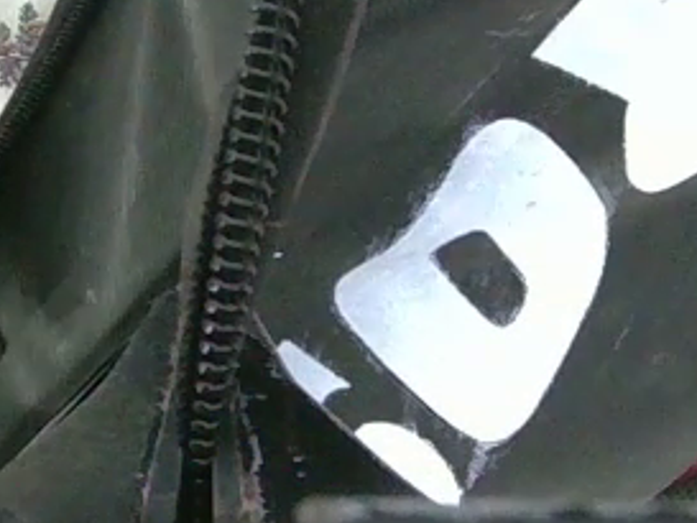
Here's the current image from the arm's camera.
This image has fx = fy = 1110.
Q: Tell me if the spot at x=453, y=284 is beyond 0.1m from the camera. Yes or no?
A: Yes
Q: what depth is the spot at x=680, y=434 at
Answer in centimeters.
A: 25.2cm
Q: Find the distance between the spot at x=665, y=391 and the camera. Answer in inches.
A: 9.8in
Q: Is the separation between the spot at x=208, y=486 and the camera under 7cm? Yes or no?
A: No
